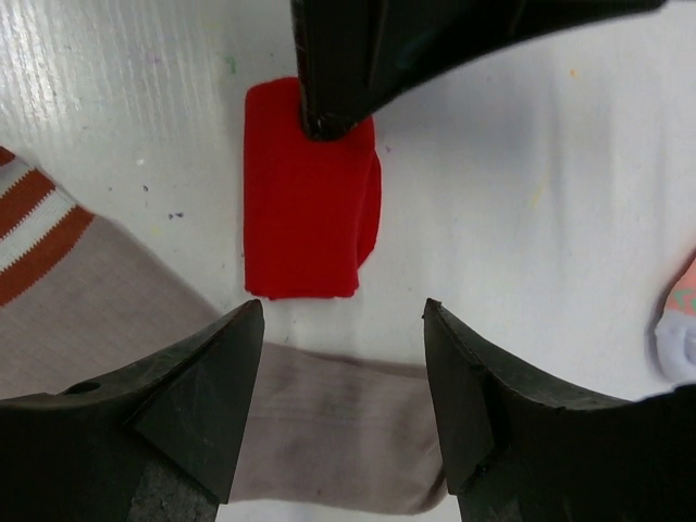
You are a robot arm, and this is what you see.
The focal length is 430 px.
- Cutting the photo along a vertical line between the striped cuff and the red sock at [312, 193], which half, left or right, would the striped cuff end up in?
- Left
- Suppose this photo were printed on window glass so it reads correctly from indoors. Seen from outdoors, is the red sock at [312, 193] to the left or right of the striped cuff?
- Left
